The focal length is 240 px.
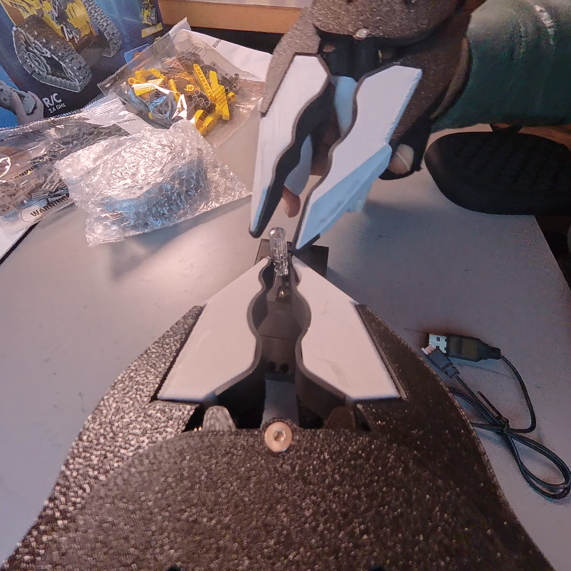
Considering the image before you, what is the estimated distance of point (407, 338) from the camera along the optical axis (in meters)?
0.18

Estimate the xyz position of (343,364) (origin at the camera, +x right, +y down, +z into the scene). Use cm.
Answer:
(1.8, 2.4, 7.3)

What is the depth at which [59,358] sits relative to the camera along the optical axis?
6.70 inches

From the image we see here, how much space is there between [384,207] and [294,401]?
208 mm

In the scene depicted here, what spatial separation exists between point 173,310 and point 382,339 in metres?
0.16

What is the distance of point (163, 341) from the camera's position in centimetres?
8.1

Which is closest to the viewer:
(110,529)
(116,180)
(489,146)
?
(110,529)

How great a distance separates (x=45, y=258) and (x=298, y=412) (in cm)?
25.4

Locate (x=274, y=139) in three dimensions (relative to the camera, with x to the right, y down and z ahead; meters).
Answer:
(-0.006, -0.078, 0.128)

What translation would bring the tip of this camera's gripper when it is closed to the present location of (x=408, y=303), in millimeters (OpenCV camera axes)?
(101, 29, 43)

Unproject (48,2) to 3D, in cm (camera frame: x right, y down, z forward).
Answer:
(-28.1, -33.5, 28.3)

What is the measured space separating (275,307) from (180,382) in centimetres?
9.8

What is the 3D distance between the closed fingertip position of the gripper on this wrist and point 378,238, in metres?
0.12

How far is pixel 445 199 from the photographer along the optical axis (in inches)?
10.18

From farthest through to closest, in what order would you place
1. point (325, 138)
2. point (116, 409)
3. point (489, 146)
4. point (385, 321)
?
point (489, 146)
point (385, 321)
point (325, 138)
point (116, 409)

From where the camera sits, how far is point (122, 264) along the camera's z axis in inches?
8.33

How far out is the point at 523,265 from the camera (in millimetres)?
215

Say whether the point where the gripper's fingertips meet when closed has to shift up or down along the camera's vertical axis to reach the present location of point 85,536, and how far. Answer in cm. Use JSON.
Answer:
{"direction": "down", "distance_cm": 5.6}

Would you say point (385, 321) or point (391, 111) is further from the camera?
point (385, 321)

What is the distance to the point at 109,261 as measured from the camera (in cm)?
21.3

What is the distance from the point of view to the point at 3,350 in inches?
6.77

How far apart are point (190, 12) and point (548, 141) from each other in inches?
22.82

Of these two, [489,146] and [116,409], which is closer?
[116,409]

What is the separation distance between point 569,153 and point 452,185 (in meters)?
0.16

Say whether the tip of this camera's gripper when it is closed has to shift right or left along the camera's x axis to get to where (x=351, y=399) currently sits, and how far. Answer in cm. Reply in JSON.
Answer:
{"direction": "right", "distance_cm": 1.7}

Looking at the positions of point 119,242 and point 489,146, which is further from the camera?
point 489,146

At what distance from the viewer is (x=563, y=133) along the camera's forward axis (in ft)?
1.00
